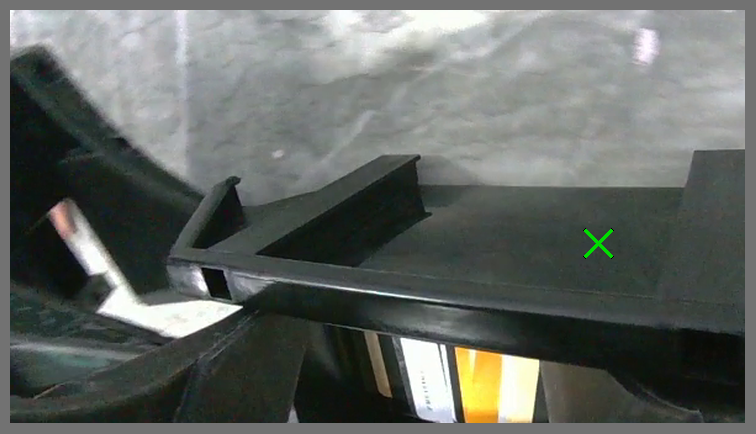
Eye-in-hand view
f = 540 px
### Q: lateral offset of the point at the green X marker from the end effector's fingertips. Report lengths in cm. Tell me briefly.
It's 4.0 centimetres right.

